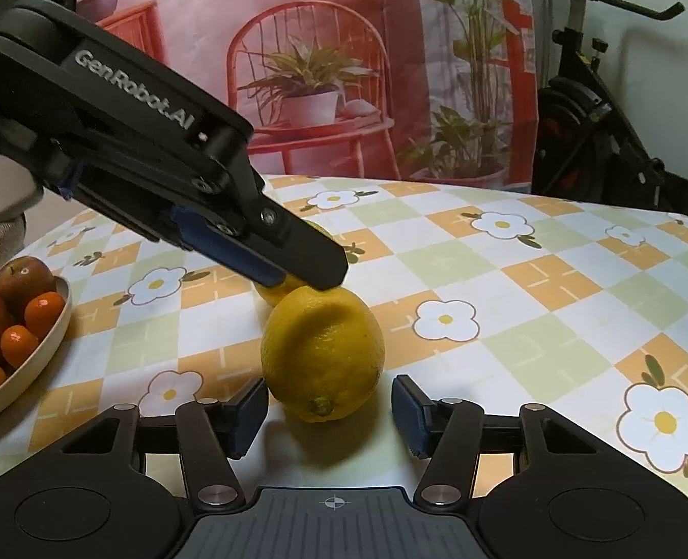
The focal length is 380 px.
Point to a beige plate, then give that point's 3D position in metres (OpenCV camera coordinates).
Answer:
[37, 365], at (-0.206, 0.056, 0.189)

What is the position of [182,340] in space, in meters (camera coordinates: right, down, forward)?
(-0.105, 0.039, 0.230)

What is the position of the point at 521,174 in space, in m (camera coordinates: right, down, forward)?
(0.581, -0.348, 1.118)

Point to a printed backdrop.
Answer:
(326, 60)

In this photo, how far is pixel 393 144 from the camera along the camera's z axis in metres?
0.982

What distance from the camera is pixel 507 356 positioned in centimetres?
18.4

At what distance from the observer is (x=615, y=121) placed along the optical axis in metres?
0.814

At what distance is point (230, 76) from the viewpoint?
0.782 meters

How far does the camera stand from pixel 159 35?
2.208 ft

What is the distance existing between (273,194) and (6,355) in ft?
1.097

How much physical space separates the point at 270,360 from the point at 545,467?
94 mm

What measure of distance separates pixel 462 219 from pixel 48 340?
1.140 ft

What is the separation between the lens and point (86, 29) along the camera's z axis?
0.185ft

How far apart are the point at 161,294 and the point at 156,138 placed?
9.48 inches

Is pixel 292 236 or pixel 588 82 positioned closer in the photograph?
pixel 292 236

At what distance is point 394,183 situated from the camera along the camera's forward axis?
43.1 cm

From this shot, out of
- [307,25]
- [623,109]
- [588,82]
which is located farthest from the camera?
[623,109]

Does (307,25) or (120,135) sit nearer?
(120,135)

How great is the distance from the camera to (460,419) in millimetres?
85
